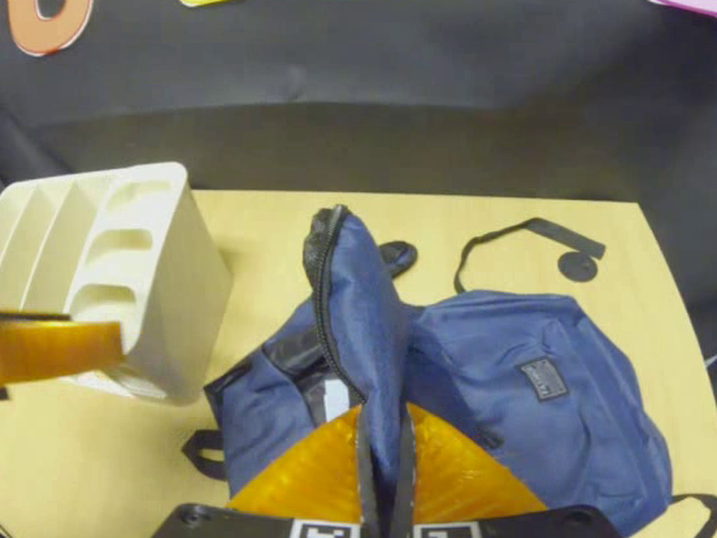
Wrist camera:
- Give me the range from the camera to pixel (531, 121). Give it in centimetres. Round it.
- 49 centimetres from the camera.
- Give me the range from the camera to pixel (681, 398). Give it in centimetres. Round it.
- 36 centimetres from the camera.
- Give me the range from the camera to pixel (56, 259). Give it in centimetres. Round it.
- 40 centimetres from the camera.
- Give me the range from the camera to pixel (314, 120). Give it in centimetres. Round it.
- 56 centimetres from the camera.
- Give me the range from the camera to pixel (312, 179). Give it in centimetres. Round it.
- 67 centimetres from the camera.
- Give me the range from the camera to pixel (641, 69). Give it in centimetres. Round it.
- 38 centimetres from the camera.
